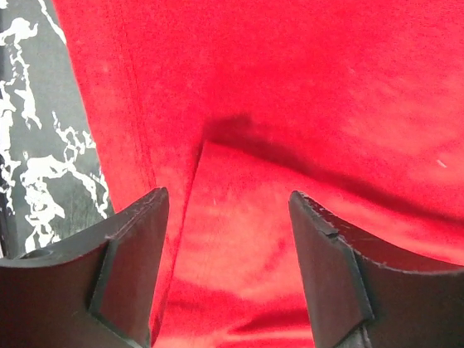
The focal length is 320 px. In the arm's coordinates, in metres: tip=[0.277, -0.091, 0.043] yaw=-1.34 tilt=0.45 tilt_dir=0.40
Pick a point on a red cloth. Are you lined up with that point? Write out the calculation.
Red cloth: at (335, 76)
Where the gripper would land: (234, 169)
Error right in the image ≈ 0.048 m
Error up in the image ≈ 0.051 m
Image right, in the arm's axes = (cos(yaw), sin(yaw)) = (cos(-1.34), sin(-1.34)) = (0.229, -0.973)
Image up, in the arm's axes = (-sin(yaw), cos(yaw)) = (0.973, 0.229)
Move = error right × image right + error up × image up = 0.048 × (0.229, -0.973) + 0.051 × (0.973, 0.229) = (0.061, -0.035) m
New position = tip + move = (0.277, -0.091) + (0.061, -0.035) = (0.338, -0.126) m
Distance to move = √(0.061² + (-0.035)²) = 0.070 m
Lined up (within 0.02 m)? 0.070 ≥ 0.02, so no
